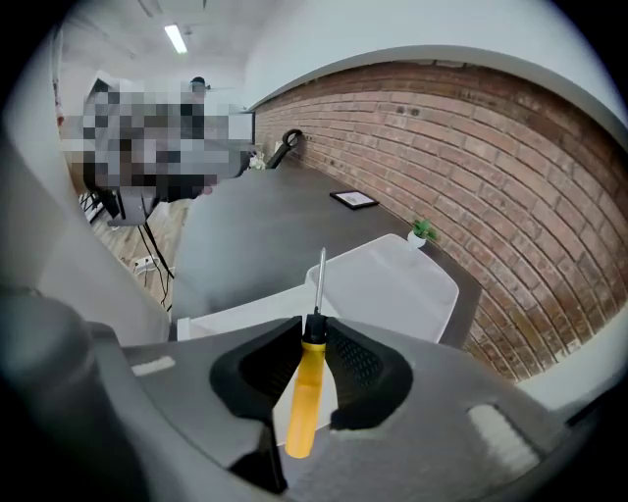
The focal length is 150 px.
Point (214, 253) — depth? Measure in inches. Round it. Roughly 12 inches.
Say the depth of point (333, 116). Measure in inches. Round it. Roughly 30 inches.
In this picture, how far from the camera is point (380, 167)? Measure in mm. Roughly 622 millimeters.
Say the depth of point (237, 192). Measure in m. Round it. Roughly 0.58 meters.
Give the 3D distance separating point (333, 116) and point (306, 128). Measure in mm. Roughly 356 millimeters.
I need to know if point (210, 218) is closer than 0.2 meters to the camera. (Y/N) N.
